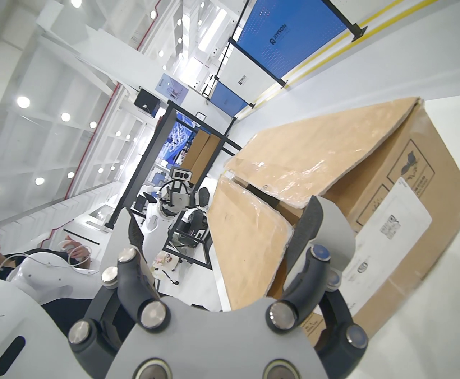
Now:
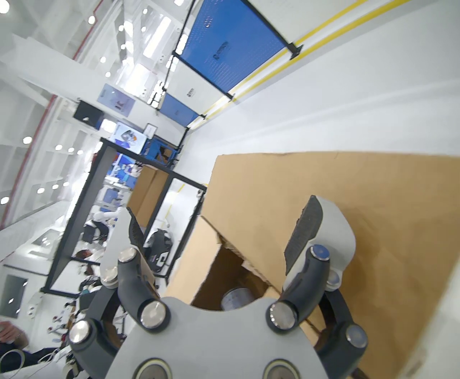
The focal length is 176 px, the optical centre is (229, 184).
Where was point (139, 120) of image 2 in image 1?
[191, 108]
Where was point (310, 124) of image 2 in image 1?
[368, 104]
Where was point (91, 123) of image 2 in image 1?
[148, 110]
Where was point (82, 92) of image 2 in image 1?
[143, 81]
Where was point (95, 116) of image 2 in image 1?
[152, 104]
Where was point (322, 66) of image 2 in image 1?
[385, 46]
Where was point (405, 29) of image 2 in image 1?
out of view
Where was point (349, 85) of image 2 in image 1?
[415, 63]
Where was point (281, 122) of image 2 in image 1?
[336, 104]
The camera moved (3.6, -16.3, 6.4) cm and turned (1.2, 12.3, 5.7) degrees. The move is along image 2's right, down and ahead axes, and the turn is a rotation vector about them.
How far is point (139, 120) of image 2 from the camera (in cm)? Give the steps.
In image 1: (191, 108)
Lens distortion: small
Corrected for the turn = (191, 108) rotated by (-1.2, -12.3, -5.7) degrees = (141, 113)
Parallax in y = 113 - 120 = -7 px, too small to triangulate
Depth ≈ 351.4 cm
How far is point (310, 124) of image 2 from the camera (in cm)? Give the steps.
In image 1: (368, 104)
Lens distortion: too large to triangulate
Depth ≈ 124.6 cm
